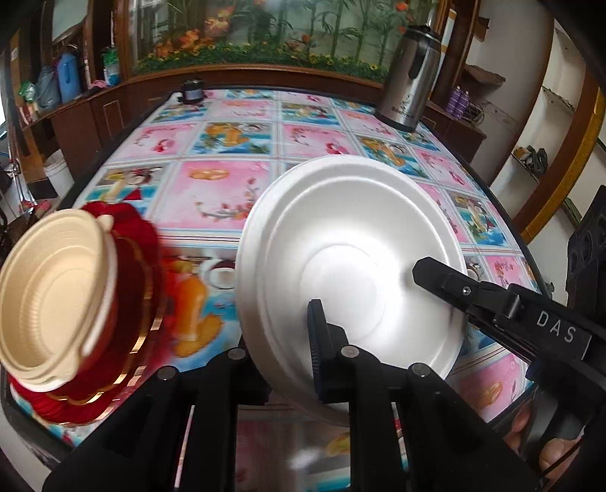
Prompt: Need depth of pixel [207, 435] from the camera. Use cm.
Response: 4.1 centimeters.

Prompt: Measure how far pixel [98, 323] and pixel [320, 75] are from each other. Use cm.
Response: 139.2 centimeters.

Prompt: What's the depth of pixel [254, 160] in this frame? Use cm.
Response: 31.3 centimeters.

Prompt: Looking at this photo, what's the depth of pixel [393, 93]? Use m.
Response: 0.450 meters.

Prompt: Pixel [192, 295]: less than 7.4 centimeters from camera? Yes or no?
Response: No.

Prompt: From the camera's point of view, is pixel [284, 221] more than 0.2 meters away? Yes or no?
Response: No.

